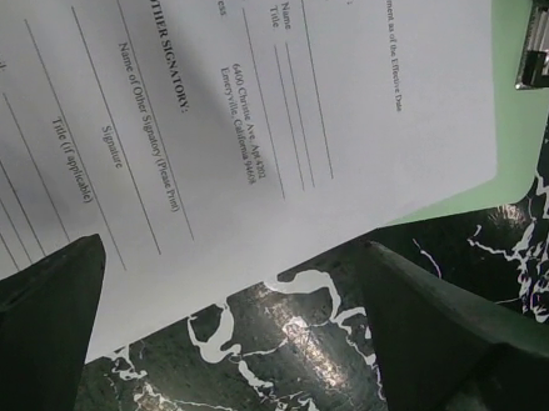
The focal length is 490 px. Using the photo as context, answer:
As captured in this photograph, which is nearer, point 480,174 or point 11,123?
point 11,123

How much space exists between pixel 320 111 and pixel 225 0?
55 mm

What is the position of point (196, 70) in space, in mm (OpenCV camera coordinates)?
(-25, -44, 157)

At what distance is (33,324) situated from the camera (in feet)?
0.30

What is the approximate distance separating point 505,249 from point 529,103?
0.08 meters

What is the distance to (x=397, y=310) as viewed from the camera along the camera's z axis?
0.12m

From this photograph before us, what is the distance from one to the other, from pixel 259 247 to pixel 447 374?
110mm

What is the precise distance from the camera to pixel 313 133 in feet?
0.61

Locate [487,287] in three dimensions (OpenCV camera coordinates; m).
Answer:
(0.118, 0.046, 0.282)

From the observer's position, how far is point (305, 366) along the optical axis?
9.23 inches

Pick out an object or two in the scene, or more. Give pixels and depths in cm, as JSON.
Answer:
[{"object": "table", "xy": [250, 385], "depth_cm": 22.2}, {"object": "sheet", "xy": [213, 34], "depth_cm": 15.5}]

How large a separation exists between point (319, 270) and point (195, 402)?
7.8cm

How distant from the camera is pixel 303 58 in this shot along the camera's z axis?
6.83 inches

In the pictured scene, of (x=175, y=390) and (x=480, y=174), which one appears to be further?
(x=480, y=174)

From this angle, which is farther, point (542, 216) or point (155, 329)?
point (542, 216)

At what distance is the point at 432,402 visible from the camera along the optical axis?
100mm

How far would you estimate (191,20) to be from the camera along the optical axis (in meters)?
0.15

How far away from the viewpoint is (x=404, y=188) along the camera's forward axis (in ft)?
0.73
